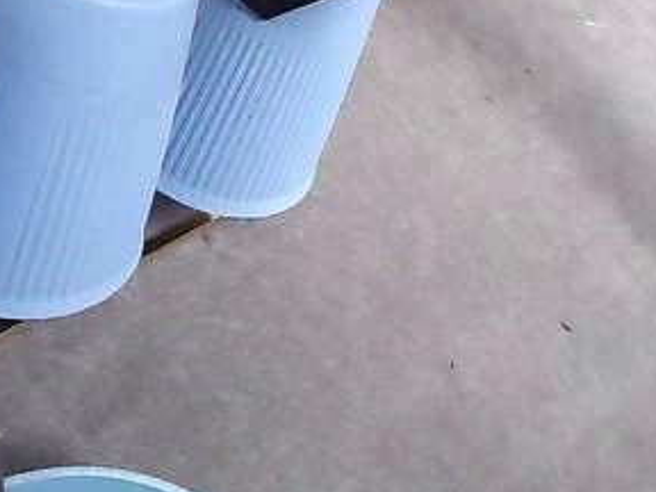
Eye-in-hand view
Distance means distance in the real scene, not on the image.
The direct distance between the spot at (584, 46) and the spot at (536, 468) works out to 331 millimetres.
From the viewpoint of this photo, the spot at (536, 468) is 433 millimetres away.
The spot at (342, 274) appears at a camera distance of 447 millimetres.
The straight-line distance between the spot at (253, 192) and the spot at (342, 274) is 94 millimetres.
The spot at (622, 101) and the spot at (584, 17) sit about 78 millimetres from each other.
